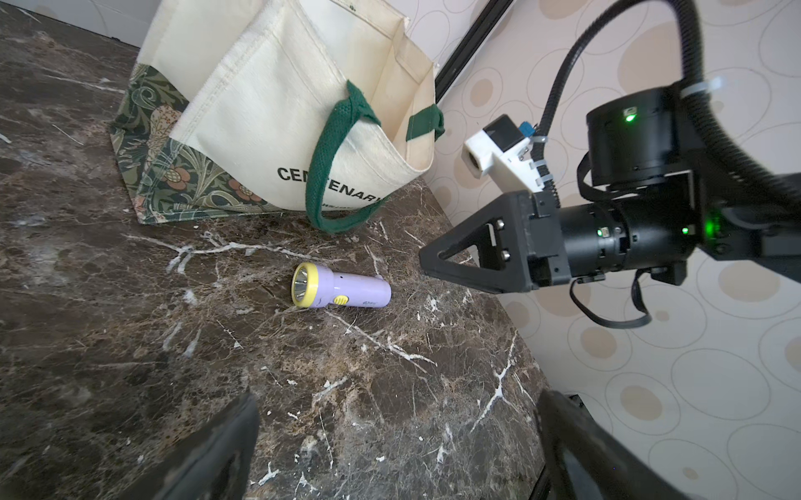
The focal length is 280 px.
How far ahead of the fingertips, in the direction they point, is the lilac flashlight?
around 184 millimeters
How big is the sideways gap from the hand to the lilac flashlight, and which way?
79 millimeters to the left
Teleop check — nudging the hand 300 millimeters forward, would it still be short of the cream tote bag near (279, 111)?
no
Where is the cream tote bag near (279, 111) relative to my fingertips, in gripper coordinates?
90 millimeters to the left, 79 millimeters up and 176 millimeters forward
